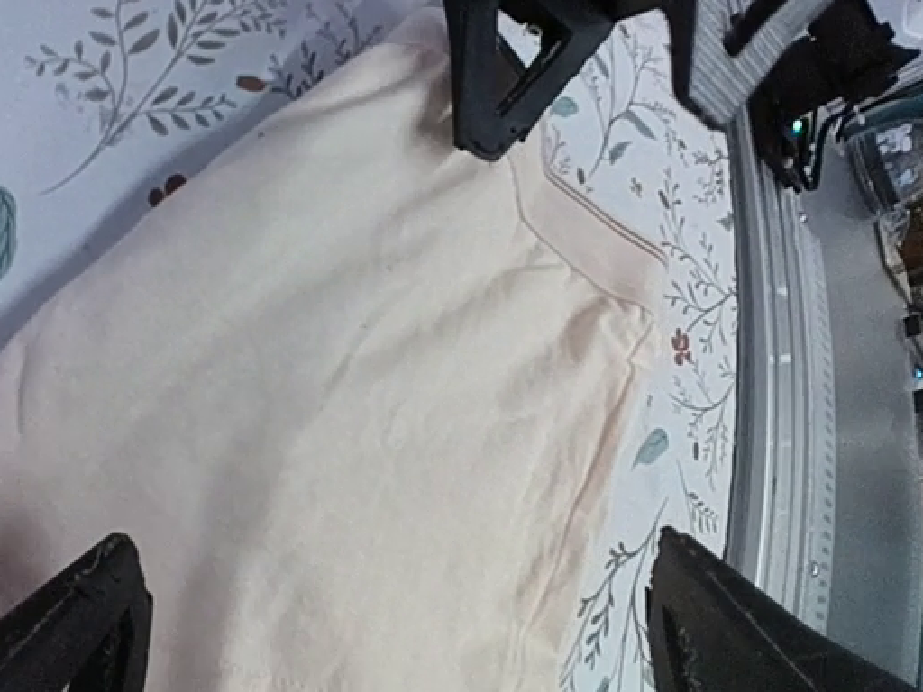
The separation between the fingertips and the cloth @ (x=348, y=381) measures 7.5 centimetres.
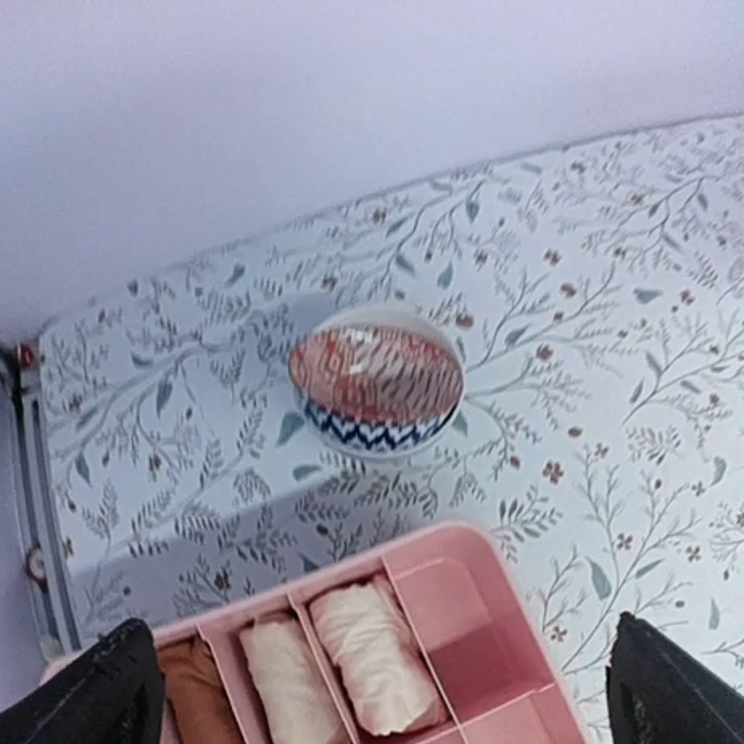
The separation between the fingertips and the pink divided plastic tray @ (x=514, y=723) measures 29.6 centimetres.
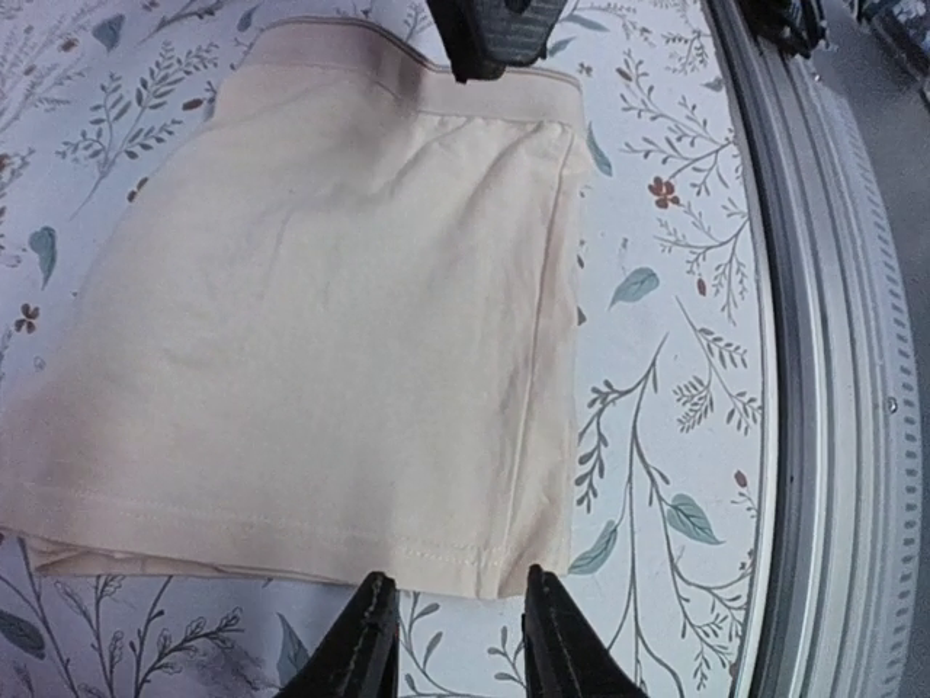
The separation between the fingertips and the cloth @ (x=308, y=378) measures 8.9 centimetres.
